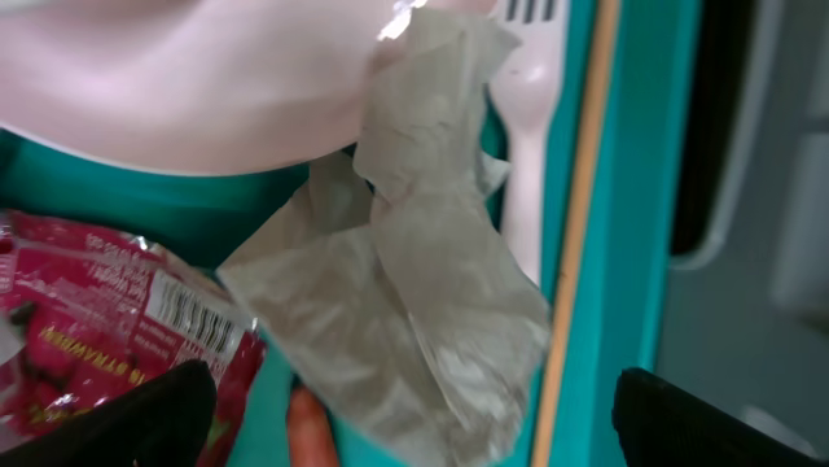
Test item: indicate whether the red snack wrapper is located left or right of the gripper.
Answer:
Left
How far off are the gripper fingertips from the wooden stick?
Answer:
117 mm
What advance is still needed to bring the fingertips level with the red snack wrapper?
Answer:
38 mm
